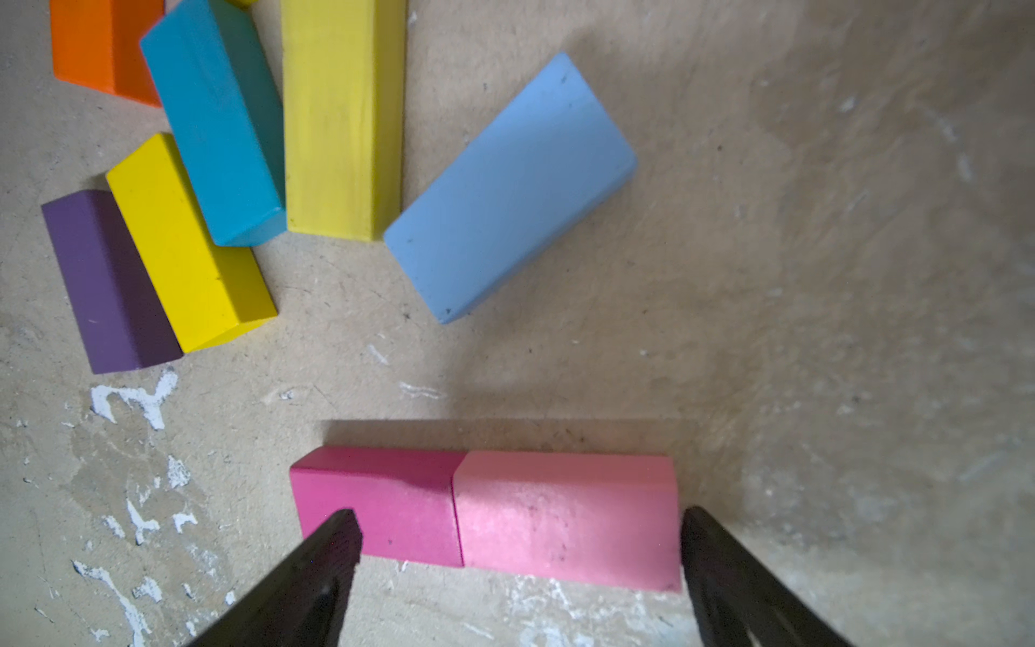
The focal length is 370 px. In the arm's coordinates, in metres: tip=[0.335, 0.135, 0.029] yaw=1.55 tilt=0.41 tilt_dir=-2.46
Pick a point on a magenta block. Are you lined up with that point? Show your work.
Magenta block: at (380, 505)
Going straight down, the gripper lands at: (521, 518)
Offset right in the image ≈ -0.045 m
Offset up in the image ≈ -0.005 m (measured parallel to the ground, though from here the point appears above the landing spot)
Image right, in the arm's axes = (cos(yaw), sin(yaw)) = (cos(1.55), sin(1.55)) = (0.021, 1.000)
Image up, in the arm's axes = (-sin(yaw), cos(yaw)) = (-1.000, 0.021)
Move = offset right × image right + offset up × image up = -0.045 × (0.021, 1.000) + (-0.005) × (-1.000, 0.021) = (0.004, -0.045) m
Target = tip + move = (0.335, 0.135) + (0.004, -0.045) = (0.339, 0.090) m
Length of the move = √(0.004² + (-0.045)²) = 0.045 m
Lined up (within 0.02 m)? 0.045 ≥ 0.02, so no
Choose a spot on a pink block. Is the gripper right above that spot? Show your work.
Pink block: at (565, 521)
Going straight down, the gripper lands at: (521, 518)
Offset right in the image ≈ 0.012 m
Offset up in the image ≈ 0.001 m
Image right, in the arm's axes = (cos(yaw), sin(yaw)) = (cos(1.55), sin(1.55)) = (0.021, 1.000)
Image up, in the arm's axes = (-sin(yaw), cos(yaw)) = (-1.000, 0.021)
Move = offset right × image right + offset up × image up = 0.012 × (0.021, 1.000) + 0.001 × (-1.000, 0.021) = (-0.001, 0.012) m
Target = tip + move = (0.335, 0.135) + (-0.001, 0.012) = (0.334, 0.147) m
Length of the move = √((-0.001)² + 0.012²) = 0.012 m
Lined up (within 0.02 m)? 0.012 < 0.02, so yes
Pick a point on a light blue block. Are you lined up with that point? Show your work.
Light blue block: at (509, 191)
Going straight down, the gripper lands at: (521, 518)
Offset right in the image ≈ -0.004 m
Offset up in the image ≈ 0.080 m
Image right, in the arm's axes = (cos(yaw), sin(yaw)) = (cos(1.55), sin(1.55)) = (0.021, 1.000)
Image up, in the arm's axes = (-sin(yaw), cos(yaw)) = (-1.000, 0.021)
Move = offset right × image right + offset up × image up = -0.004 × (0.021, 1.000) + 0.080 × (-1.000, 0.021) = (-0.080, -0.002) m
Target = tip + move = (0.335, 0.135) + (-0.080, -0.002) = (0.255, 0.133) m
Length of the move = √((-0.080)² + (-0.002)²) = 0.080 m
Lined up (within 0.02 m)? 0.080 ≥ 0.02, so no
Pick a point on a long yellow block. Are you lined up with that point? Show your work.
Long yellow block: at (343, 111)
Going straight down, the gripper lands at: (521, 518)
Offset right in the image ≈ -0.049 m
Offset up in the image ≈ 0.101 m
Image right, in the arm's axes = (cos(yaw), sin(yaw)) = (cos(1.55), sin(1.55)) = (0.021, 1.000)
Image up, in the arm's axes = (-sin(yaw), cos(yaw)) = (-1.000, 0.021)
Move = offset right × image right + offset up × image up = -0.049 × (0.021, 1.000) + 0.101 × (-1.000, 0.021) = (-0.102, -0.047) m
Target = tip + move = (0.335, 0.135) + (-0.102, -0.047) = (0.233, 0.088) m
Length of the move = √((-0.102)² + (-0.047)²) = 0.112 m
Lined up (within 0.02 m)? 0.112 ≥ 0.02, so no
